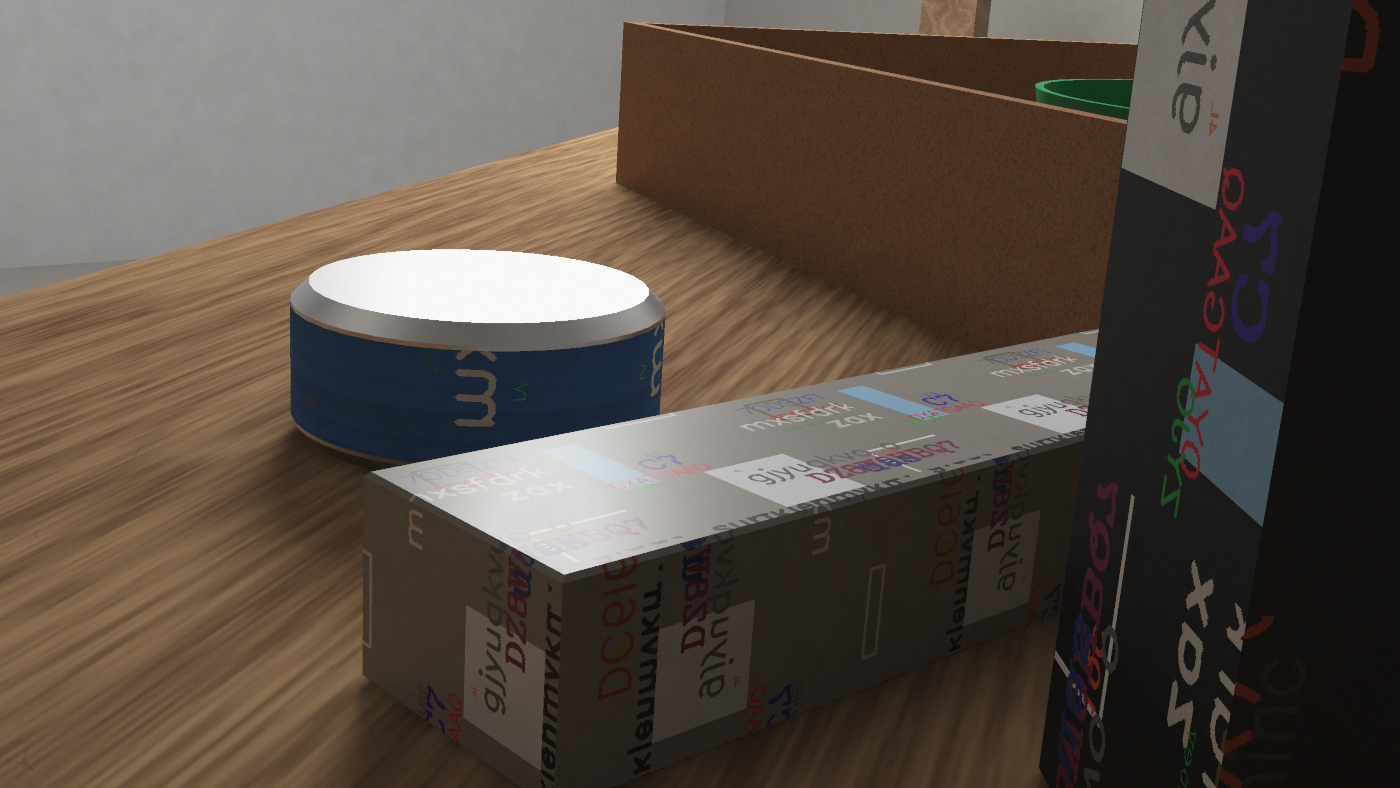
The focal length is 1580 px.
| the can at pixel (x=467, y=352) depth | 32 cm. |
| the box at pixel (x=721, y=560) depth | 22 cm. |
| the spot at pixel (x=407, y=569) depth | 23 cm. |
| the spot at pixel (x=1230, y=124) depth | 17 cm. |
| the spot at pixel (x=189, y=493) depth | 32 cm. |
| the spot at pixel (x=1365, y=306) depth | 15 cm. |
